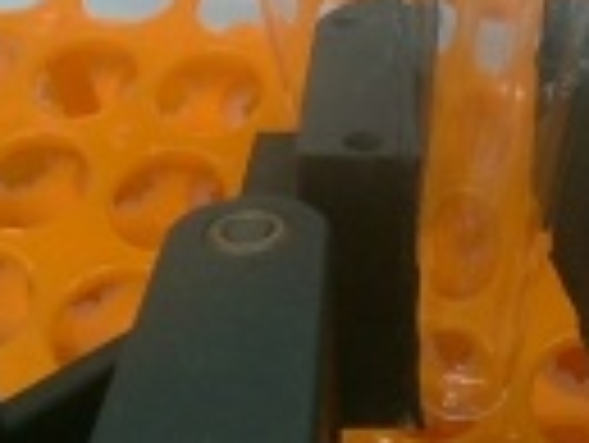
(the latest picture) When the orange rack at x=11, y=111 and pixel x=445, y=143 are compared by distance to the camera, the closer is pixel x=445, y=143.
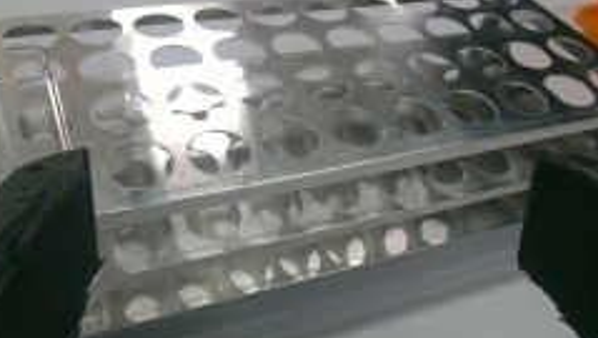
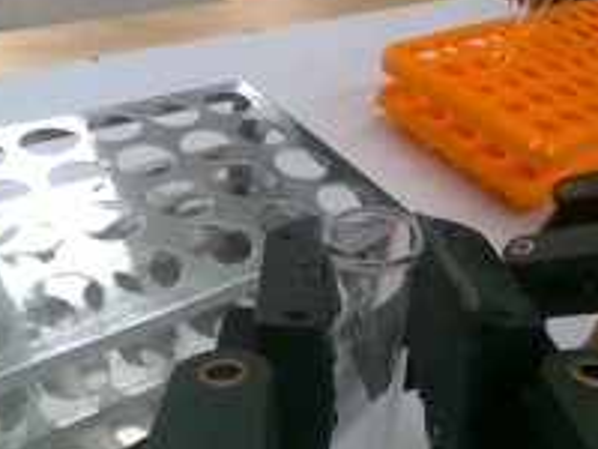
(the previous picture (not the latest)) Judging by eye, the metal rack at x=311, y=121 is 6.9 inches from the camera.
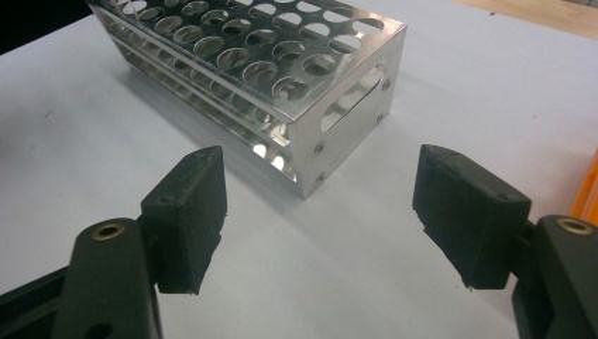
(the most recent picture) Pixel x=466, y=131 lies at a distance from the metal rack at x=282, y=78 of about 5.7 inches.
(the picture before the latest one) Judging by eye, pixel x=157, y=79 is 16.2 inches from the camera.
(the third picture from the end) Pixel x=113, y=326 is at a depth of 7.0 inches.
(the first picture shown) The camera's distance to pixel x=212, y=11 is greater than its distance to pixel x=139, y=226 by 1.0 inches.
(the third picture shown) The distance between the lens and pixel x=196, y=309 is 6.8 inches.
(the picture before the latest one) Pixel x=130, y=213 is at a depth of 7.6 inches.
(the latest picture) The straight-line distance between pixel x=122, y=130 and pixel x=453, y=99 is 10.9 inches.
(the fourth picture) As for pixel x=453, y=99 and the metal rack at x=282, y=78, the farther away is pixel x=453, y=99.
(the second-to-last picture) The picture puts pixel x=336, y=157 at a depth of 9.2 inches.
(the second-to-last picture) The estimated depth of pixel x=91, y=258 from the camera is 6.9 inches.
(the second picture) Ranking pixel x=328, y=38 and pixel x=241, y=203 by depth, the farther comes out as pixel x=328, y=38.
